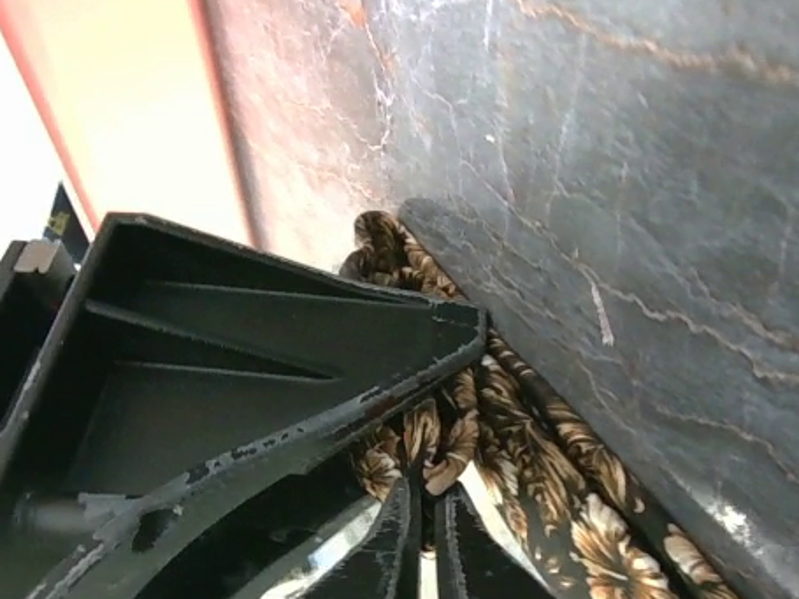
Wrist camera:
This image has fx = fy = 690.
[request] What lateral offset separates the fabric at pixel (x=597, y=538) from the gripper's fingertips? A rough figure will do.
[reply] My estimate is 3 cm to the right.
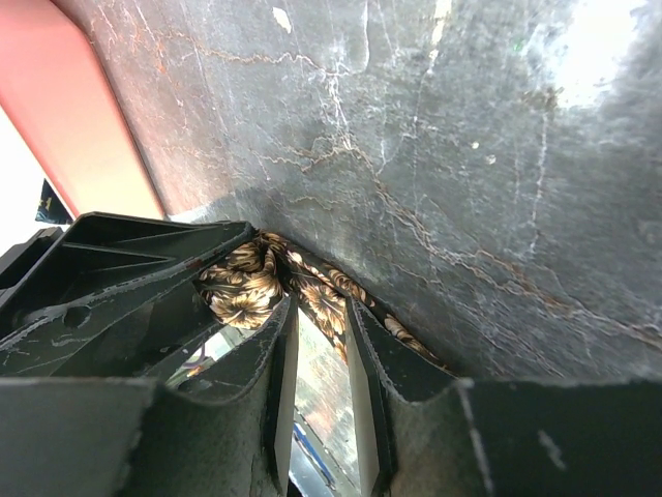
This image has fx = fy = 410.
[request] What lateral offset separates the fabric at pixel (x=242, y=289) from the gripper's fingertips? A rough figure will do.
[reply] My estimate is 4 cm to the left.
